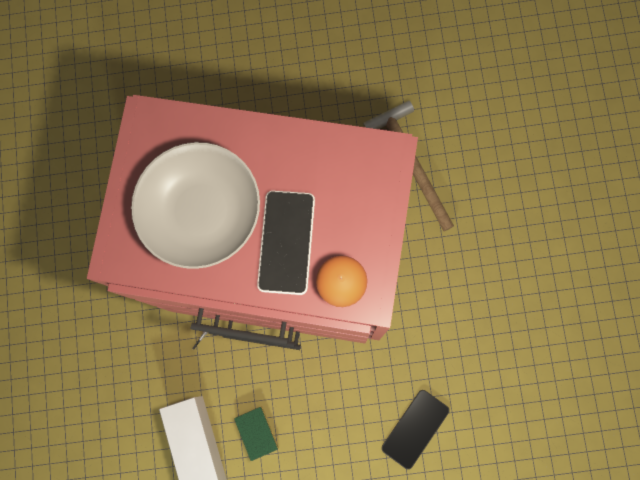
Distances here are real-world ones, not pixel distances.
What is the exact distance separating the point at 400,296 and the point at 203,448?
0.492 m

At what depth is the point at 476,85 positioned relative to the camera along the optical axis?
1.560m

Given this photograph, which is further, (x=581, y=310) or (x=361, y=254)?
(x=581, y=310)

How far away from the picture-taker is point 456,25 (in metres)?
1.587

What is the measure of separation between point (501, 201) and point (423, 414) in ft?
1.539

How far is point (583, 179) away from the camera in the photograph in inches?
59.56

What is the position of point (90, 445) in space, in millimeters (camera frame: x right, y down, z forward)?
(-465, 417, 1461)

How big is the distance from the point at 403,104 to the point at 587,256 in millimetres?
496

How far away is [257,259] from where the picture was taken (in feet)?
3.503

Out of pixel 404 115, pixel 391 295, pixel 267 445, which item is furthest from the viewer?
pixel 404 115

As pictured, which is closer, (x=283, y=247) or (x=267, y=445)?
(x=283, y=247)

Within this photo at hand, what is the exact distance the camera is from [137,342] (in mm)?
1494

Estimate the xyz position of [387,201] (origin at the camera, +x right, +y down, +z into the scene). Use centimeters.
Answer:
(10.1, -5.7, 107.4)

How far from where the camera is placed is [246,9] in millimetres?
1617

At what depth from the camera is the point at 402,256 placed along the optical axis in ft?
4.924

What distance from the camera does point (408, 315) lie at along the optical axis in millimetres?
1478

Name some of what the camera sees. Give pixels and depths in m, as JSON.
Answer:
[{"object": "sponge", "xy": [256, 433], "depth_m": 1.426}, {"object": "phone", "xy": [415, 429], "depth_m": 1.429}]

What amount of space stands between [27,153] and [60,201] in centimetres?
13.5
